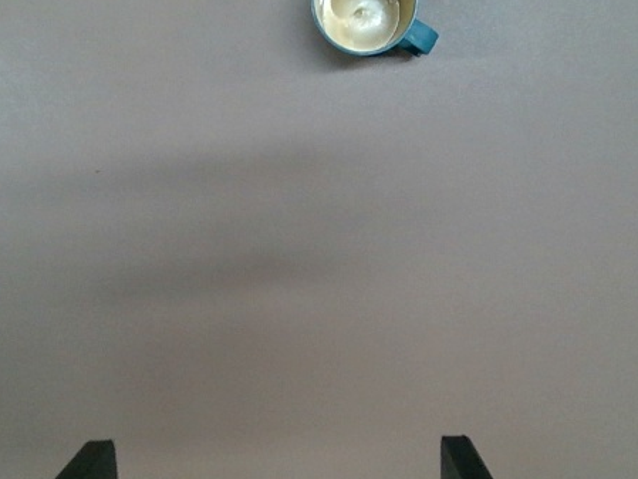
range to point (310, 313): 59.2 centimeters
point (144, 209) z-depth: 57.1 centimeters
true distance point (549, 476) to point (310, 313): 33.9 centimeters
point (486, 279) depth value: 57.0 centimeters
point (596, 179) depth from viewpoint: 53.7 centimeters
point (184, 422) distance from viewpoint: 63.7 centimeters
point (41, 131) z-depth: 55.5 centimeters
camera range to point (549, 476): 62.8 centimeters
